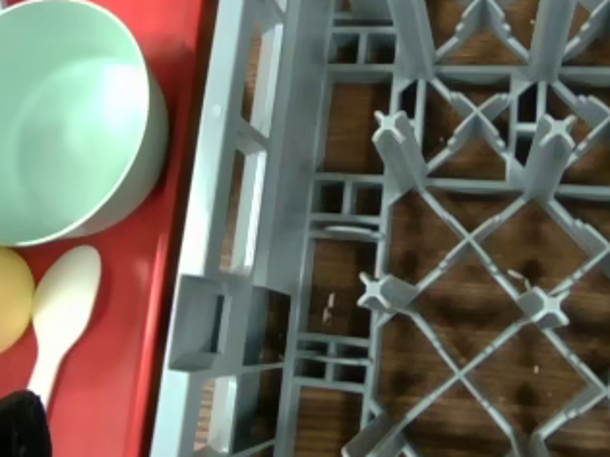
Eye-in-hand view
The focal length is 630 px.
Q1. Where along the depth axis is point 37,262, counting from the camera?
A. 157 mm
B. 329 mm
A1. B

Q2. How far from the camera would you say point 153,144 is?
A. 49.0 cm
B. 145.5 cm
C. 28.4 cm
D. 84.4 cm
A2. C

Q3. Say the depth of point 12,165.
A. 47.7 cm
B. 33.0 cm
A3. B

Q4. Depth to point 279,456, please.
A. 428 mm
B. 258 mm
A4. B

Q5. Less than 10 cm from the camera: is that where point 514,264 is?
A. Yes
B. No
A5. B

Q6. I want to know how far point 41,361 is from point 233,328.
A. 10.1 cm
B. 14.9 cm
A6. B

